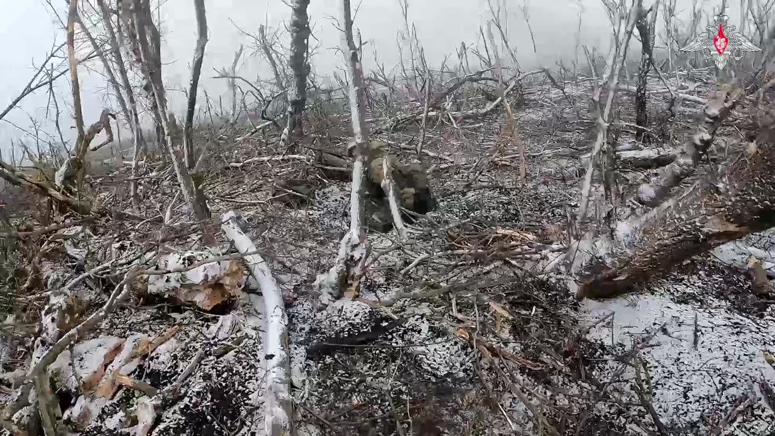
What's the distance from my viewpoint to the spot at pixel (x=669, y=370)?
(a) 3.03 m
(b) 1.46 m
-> a
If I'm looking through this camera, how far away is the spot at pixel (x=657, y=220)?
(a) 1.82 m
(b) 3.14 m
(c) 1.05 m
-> b
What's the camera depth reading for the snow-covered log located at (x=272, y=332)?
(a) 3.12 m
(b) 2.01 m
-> a
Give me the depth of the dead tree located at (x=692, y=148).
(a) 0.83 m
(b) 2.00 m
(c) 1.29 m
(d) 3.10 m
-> d
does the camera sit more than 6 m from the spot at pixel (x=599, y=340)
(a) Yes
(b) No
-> b
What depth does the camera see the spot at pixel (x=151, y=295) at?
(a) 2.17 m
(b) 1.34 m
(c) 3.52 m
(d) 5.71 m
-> c
